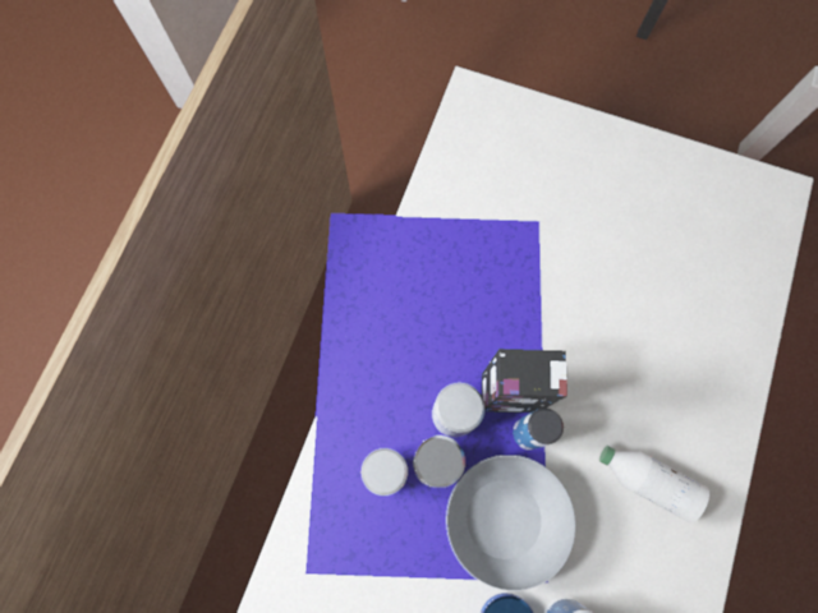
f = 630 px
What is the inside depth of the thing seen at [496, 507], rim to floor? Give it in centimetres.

around 6 cm

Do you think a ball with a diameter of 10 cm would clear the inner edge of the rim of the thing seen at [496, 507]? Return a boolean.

true

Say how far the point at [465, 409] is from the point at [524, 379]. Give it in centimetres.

around 13 cm

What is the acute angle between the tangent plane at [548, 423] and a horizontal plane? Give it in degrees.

around 0°

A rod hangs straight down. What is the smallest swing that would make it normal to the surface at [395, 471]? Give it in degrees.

around 0°

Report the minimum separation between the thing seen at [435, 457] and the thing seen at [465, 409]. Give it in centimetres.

around 1 cm

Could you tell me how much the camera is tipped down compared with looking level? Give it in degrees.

around 74°

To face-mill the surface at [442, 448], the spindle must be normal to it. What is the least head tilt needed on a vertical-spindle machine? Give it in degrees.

around 0°

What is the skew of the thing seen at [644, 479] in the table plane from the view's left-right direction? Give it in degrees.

around 29°

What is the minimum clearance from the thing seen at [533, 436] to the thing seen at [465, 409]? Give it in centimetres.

around 6 cm

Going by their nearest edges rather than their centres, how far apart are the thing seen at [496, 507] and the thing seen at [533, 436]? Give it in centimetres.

around 2 cm

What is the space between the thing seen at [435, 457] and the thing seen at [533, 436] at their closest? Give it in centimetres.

around 10 cm

